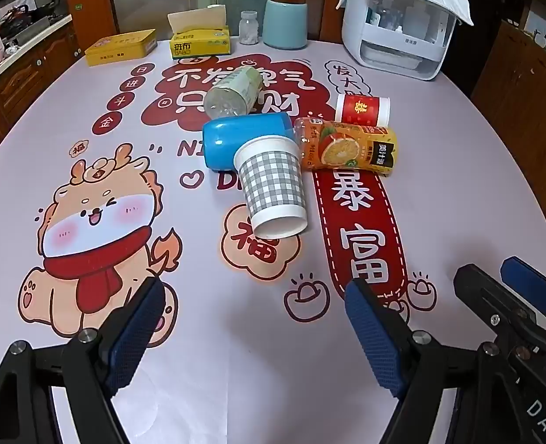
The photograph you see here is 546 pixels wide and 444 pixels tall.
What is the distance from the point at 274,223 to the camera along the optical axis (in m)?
0.255

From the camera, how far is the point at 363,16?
0.433m

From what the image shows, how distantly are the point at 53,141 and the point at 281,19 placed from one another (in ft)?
1.770

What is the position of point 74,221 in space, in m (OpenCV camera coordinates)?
(-0.240, 0.002, 0.264)

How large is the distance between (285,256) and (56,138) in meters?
0.434

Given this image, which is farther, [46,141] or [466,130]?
[466,130]

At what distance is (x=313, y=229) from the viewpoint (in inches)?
11.37

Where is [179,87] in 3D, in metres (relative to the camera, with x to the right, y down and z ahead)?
(-0.168, -0.245, 0.428)

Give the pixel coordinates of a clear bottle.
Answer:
(234, 93)

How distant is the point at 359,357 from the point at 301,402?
66mm

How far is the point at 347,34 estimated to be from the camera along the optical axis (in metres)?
0.525

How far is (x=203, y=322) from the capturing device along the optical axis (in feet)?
0.738

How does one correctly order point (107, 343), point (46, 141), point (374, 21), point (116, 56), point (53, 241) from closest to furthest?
point (107, 343), point (53, 241), point (46, 141), point (374, 21), point (116, 56)

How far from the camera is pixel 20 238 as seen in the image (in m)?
0.238

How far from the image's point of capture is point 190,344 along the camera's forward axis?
0.698ft

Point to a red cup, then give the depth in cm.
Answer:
(363, 109), 34.3 cm

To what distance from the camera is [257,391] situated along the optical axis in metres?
0.197

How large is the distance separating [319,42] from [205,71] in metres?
0.361

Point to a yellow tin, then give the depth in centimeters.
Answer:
(121, 46), 47.6 centimeters

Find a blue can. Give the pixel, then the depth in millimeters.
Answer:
(247, 139), 282 millimeters

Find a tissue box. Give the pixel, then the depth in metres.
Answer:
(200, 41), 0.472 metres

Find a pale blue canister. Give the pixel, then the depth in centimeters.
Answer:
(285, 23), 49.3 centimeters

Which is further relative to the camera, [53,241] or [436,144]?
[436,144]
